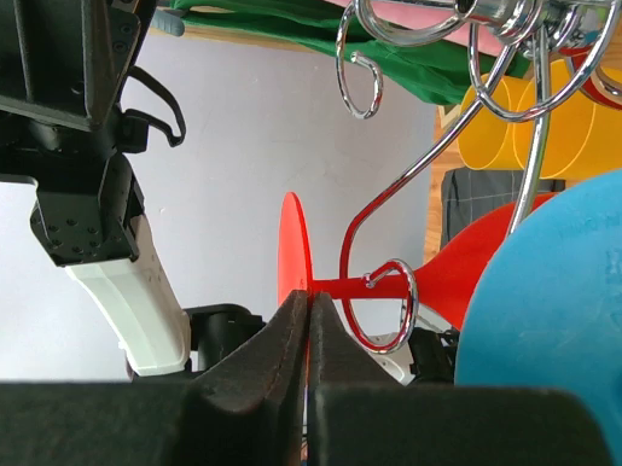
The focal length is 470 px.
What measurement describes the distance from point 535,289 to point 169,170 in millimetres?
799

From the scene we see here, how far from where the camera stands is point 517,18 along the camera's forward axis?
11.3cm

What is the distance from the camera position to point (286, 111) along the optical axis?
33.75 inches

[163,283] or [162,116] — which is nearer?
[163,283]

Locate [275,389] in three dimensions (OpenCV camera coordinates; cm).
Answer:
(-0.6, 2.5, 7.5)

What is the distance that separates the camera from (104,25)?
161 millimetres

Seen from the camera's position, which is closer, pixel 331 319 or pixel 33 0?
pixel 331 319

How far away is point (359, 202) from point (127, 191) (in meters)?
0.602

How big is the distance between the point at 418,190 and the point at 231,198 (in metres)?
0.366

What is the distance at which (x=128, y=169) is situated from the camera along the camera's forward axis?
1.162ft

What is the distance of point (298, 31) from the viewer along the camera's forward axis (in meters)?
0.444

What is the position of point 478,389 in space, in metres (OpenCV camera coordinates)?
(0.012, 0.011, 0.033)

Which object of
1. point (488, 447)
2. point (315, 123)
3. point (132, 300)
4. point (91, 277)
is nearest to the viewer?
point (488, 447)

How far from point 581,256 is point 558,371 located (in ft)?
0.070

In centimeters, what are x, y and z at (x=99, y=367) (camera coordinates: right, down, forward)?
(-36.7, 23.4, 82.3)

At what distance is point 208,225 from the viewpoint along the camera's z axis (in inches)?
33.44

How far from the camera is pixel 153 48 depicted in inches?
31.37

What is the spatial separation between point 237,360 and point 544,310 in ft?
0.191

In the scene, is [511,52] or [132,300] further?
[132,300]

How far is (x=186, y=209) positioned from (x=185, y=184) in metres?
0.044

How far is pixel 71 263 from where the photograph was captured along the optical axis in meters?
0.352

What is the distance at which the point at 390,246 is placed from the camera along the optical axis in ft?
3.071

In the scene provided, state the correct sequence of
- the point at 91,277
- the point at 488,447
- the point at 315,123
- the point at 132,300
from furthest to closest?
the point at 315,123 > the point at 132,300 > the point at 91,277 > the point at 488,447
